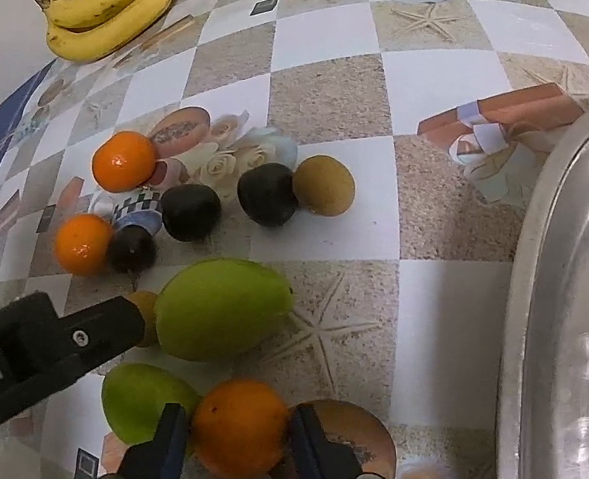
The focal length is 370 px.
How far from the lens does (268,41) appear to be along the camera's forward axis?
0.227 m

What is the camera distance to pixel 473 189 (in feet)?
0.469

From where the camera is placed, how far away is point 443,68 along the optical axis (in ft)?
0.562

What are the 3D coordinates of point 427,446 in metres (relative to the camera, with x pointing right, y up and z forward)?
(0.050, -0.069, 0.109)

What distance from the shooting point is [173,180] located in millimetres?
207

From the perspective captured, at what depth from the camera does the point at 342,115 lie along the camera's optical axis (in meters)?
0.181

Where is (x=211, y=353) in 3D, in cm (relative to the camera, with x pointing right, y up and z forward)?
(-3.0, -4.2, 13.0)

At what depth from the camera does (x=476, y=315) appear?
0.405 ft

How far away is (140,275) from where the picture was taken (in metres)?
0.187

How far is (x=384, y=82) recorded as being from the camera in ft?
0.590

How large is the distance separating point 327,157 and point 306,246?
1.53 inches

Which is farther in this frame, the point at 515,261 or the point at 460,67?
the point at 460,67

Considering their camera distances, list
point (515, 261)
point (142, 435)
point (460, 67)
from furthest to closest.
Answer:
point (460, 67) > point (142, 435) > point (515, 261)

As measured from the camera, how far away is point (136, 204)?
0.697 feet

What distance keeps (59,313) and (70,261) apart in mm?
53

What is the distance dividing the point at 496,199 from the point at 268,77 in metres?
0.145

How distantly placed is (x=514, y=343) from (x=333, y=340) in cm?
7.1

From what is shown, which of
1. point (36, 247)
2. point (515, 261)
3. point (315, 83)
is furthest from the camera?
point (36, 247)

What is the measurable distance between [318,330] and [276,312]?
0.022 m

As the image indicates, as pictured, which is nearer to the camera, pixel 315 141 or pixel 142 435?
pixel 142 435

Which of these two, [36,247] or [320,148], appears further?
[36,247]

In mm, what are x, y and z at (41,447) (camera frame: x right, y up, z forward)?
(-158, -125, 164)

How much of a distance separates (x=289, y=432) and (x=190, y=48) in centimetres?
28.0
